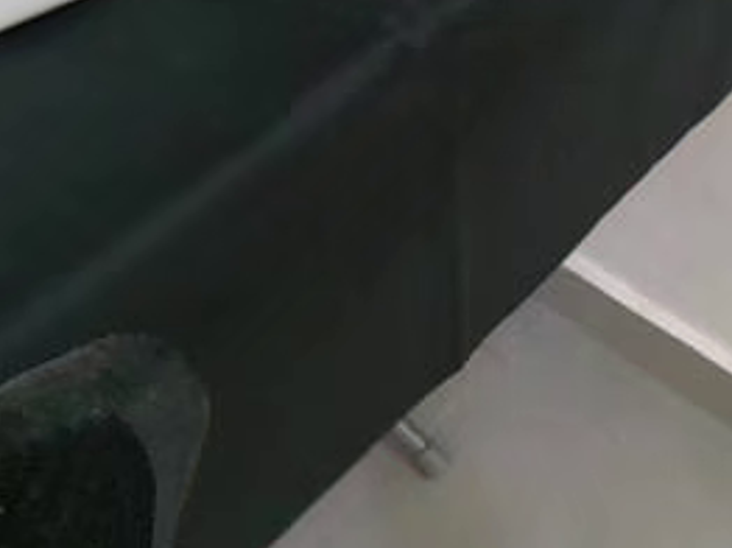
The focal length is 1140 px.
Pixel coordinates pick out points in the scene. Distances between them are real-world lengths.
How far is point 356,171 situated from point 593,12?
8.9cm

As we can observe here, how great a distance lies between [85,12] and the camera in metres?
0.24

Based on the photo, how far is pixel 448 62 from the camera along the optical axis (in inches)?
10.29

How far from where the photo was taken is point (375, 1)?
255mm

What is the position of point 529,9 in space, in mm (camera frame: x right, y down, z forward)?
(40, -65, 275)

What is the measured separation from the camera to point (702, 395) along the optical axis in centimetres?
97.7

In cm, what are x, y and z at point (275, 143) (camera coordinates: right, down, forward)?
(-1.8, -2.7, 23.5)

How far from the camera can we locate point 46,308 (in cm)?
21.6

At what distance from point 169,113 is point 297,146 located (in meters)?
0.03

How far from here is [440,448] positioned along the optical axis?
950 mm

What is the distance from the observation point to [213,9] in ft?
0.81

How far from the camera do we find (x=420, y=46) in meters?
0.25

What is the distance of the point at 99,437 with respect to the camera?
0.268 ft

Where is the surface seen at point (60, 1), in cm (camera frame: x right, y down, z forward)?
(-6.1, -5.4, 23.2)

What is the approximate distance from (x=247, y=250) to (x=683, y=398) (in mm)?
820
